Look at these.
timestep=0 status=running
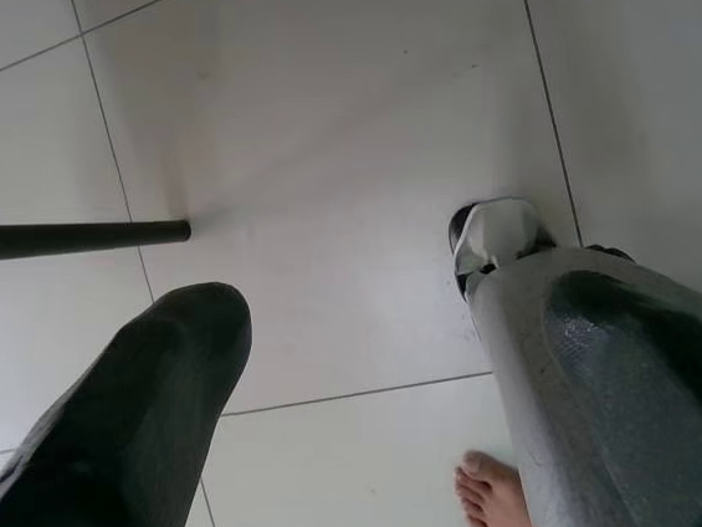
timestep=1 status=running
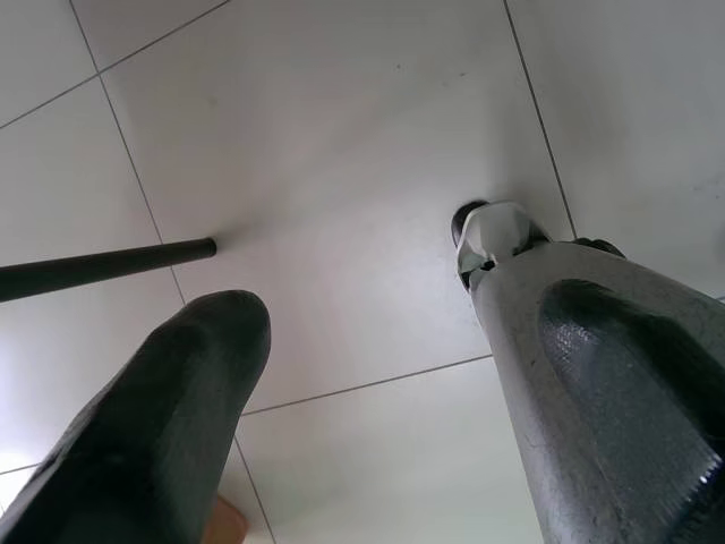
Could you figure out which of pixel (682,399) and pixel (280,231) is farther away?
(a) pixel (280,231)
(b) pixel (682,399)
a
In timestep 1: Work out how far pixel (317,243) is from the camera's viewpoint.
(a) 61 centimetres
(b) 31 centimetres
a
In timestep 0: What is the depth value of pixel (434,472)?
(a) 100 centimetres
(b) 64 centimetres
b
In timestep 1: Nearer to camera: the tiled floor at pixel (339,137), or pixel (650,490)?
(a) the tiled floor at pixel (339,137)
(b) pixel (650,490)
b
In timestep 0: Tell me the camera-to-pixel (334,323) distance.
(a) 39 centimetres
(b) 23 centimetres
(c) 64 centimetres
c
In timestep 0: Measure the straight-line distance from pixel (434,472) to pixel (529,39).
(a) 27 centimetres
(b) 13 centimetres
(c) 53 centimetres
c
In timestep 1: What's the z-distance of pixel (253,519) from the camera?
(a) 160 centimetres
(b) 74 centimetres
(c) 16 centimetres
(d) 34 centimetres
b
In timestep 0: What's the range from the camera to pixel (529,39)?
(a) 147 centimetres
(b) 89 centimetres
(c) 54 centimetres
c
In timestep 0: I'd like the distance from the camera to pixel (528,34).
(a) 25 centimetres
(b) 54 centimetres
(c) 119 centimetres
b
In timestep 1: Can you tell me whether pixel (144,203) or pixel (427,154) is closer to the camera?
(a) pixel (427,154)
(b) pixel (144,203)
a
